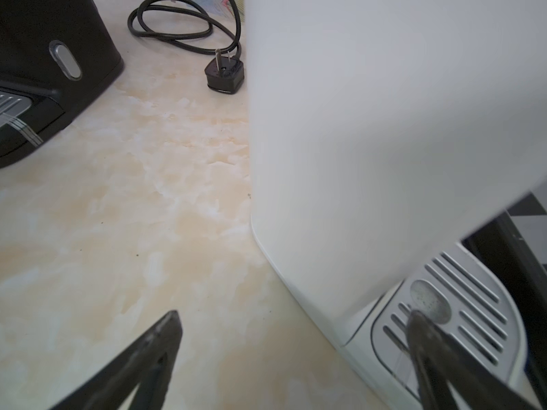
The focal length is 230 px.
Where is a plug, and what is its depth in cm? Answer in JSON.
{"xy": [224, 70], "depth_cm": 27.5}
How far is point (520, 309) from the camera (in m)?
0.159
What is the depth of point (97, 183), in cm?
20.3
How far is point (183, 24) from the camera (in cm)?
38.0
